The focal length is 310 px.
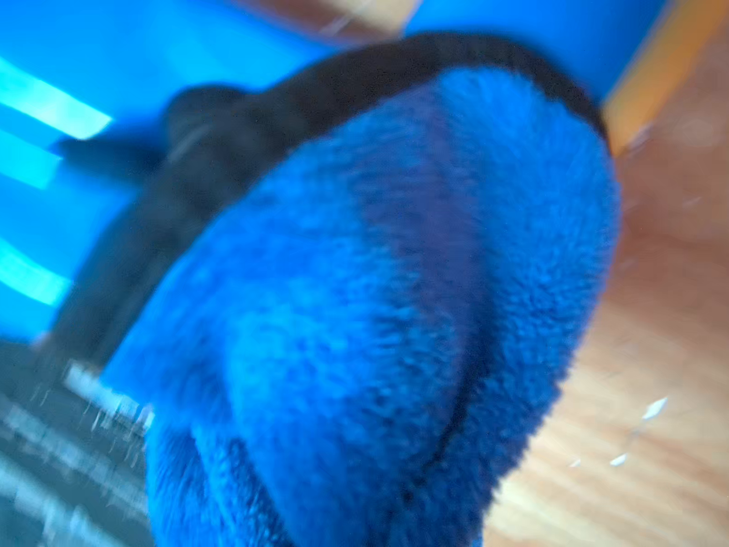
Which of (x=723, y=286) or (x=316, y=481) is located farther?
(x=723, y=286)

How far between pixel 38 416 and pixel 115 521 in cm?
10.0

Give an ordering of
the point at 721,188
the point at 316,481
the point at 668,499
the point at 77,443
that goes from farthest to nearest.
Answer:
the point at 77,443, the point at 668,499, the point at 721,188, the point at 316,481

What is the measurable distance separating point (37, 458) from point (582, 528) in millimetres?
404

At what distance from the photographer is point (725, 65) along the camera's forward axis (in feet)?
0.433

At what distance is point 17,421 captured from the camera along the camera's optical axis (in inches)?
10.07

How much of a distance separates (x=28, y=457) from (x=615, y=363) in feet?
1.423

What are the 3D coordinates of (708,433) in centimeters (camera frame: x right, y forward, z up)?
(18.0, 15.7, -7.8)

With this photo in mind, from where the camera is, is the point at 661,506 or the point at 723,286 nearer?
the point at 723,286

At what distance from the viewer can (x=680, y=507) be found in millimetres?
166

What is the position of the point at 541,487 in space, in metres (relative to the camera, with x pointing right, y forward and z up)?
(0.104, 0.179, -0.117)

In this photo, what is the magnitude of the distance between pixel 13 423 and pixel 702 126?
49.1 cm

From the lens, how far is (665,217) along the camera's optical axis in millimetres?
146

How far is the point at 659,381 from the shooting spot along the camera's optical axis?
15.8 cm

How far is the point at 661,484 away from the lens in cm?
16.6

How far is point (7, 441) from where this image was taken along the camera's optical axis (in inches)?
10.28

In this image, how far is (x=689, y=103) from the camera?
0.137 meters

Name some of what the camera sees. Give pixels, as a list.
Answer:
- fuzzy blue cloth (366, 283)
